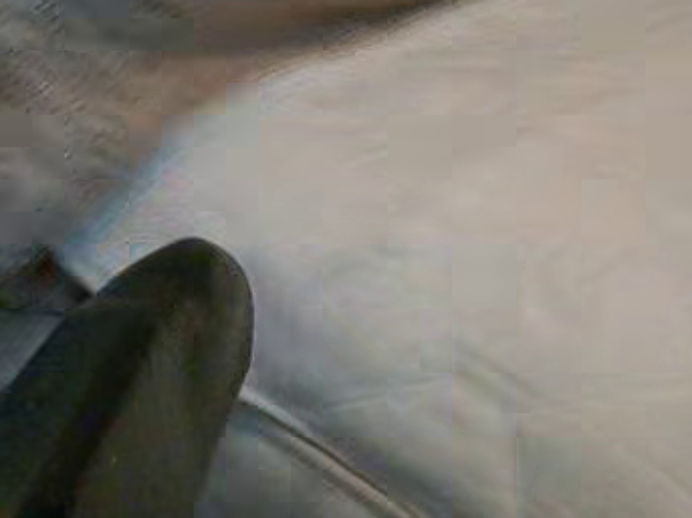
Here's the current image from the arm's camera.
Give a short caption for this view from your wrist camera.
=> Dark gripper finger over pale material
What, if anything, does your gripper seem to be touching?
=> The dark finger appears to be at or just above the pale, fabric-like material, though contact isn't certain.
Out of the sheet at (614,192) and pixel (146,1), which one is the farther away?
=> Pixel (146,1).
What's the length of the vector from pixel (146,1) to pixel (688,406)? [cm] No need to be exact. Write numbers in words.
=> Forty-two centimetres.
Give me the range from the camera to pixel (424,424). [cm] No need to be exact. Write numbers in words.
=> Thirty-six centimetres.
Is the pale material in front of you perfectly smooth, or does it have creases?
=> It has some creases, including a clear fold line near the bottom.
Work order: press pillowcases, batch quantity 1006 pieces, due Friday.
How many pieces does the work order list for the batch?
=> 1006 pieces
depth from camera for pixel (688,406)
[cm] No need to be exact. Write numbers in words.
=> Thirty-three centimetres.
